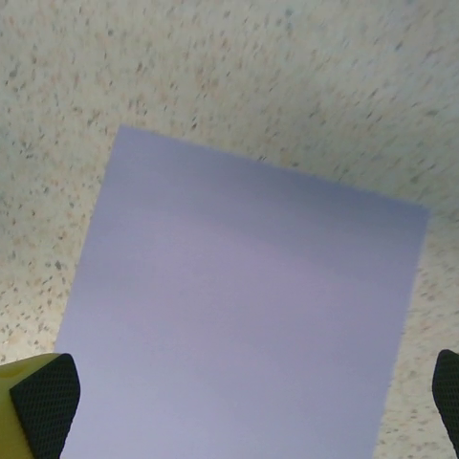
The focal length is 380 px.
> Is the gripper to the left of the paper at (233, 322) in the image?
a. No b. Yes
a. No
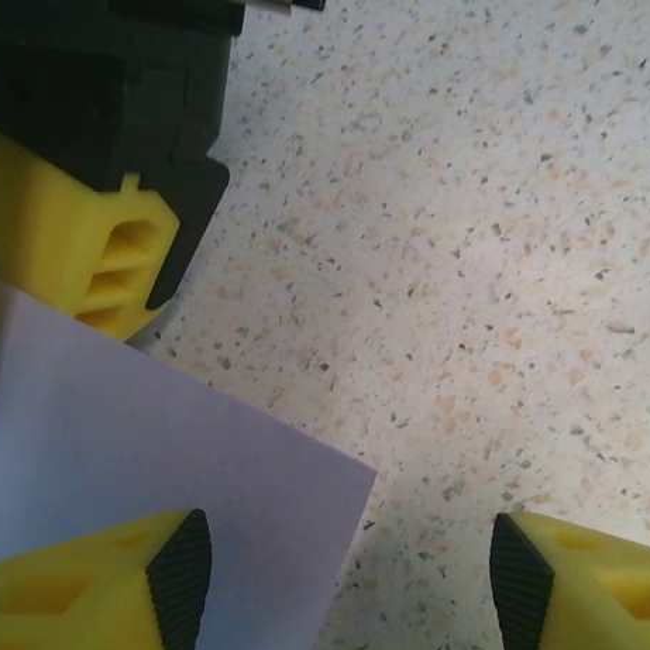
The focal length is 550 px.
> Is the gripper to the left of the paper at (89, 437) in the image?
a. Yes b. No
b. No
